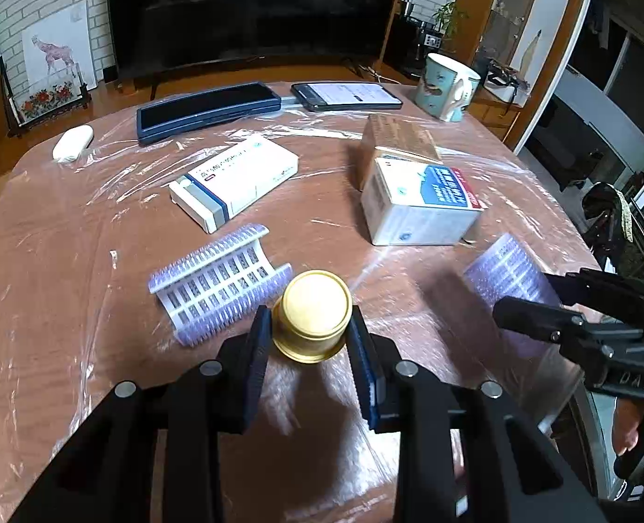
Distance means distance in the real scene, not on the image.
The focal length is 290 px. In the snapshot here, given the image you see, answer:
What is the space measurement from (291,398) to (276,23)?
1277 mm

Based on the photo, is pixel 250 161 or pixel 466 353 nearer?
pixel 466 353

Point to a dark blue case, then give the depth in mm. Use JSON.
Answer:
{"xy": [208, 109], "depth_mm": 244}

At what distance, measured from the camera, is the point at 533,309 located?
115 mm

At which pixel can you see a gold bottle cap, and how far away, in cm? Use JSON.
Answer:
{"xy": [312, 314], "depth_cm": 9.6}

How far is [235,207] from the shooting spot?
0.633 feet

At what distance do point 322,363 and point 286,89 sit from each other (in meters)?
0.326

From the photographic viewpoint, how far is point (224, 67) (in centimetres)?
100.5

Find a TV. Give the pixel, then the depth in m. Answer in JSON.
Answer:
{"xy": [250, 4], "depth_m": 0.744}

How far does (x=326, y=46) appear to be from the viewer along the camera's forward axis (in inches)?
40.98

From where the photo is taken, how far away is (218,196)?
0.185m

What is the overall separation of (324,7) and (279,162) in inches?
46.60

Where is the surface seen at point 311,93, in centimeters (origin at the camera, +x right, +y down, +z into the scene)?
(-1.1, -20.6, 30.9)

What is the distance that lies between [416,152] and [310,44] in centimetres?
119.8

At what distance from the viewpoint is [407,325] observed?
17.6 centimetres

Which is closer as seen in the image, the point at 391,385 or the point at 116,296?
the point at 391,385

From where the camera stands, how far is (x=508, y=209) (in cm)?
26.6

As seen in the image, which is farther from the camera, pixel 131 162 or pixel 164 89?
pixel 164 89

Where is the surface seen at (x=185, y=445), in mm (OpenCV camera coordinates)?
(-30, 42, 49)

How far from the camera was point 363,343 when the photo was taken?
93mm
